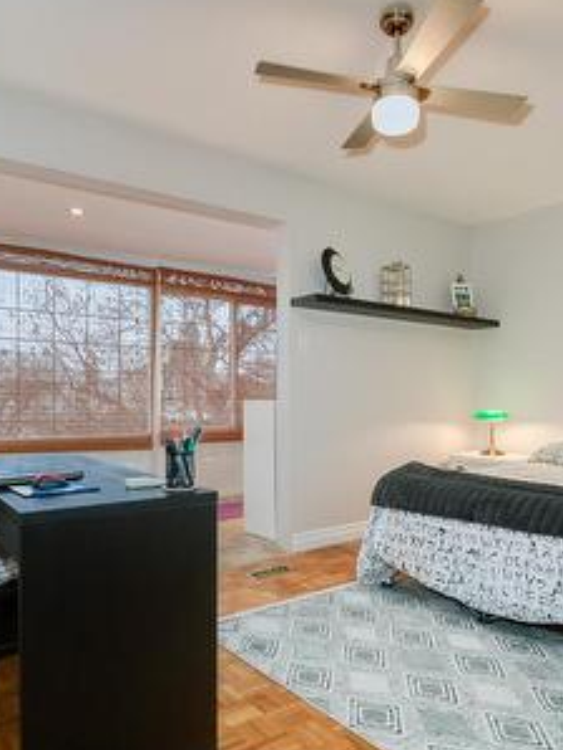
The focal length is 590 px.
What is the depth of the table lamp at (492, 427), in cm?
465.4
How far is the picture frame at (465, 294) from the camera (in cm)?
494.1
